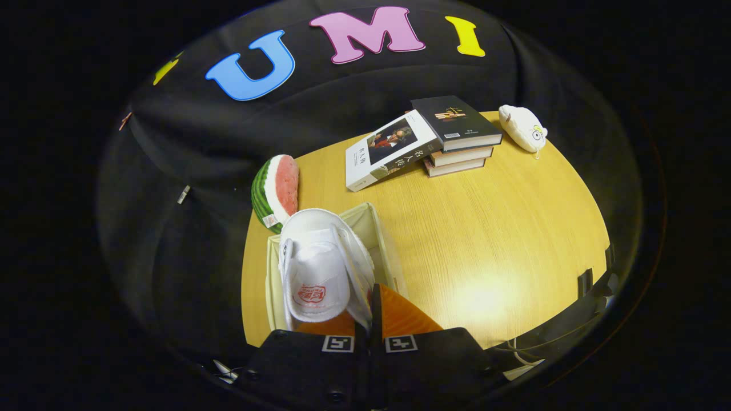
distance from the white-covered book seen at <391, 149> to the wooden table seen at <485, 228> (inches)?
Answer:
12.1
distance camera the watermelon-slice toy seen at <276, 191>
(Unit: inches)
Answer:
17.8
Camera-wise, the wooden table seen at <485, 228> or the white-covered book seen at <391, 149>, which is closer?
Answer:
wooden table
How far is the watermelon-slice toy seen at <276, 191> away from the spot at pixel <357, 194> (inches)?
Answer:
8.8
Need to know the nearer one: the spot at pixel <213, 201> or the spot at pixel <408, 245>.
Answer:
spot at pixel <408, 245>
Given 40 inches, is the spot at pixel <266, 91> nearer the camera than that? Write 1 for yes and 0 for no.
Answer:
1
